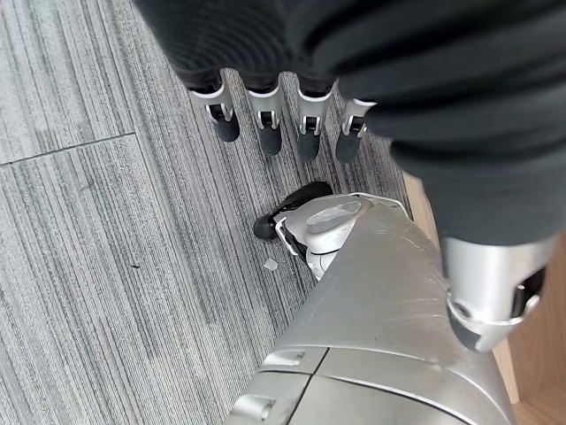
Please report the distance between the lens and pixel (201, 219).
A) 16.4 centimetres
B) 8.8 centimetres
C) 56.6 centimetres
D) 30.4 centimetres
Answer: C
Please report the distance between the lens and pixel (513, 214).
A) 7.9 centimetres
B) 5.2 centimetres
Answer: B
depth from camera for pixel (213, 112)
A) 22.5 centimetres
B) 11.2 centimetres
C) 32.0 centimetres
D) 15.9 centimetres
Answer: D
